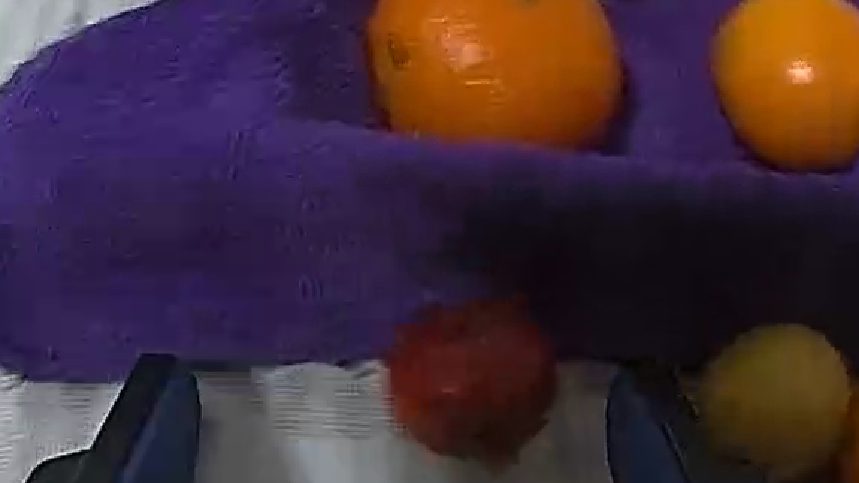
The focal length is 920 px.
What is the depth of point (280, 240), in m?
0.12
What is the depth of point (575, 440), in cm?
13.0
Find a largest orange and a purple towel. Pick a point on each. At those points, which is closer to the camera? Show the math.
Largest orange: at (489, 44), depth ≈ 13.5 cm
Purple towel: at (190, 178), depth ≈ 11.2 cm
Comparison: 11.2 < 13.5
Answer: purple towel
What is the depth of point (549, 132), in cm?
13.6
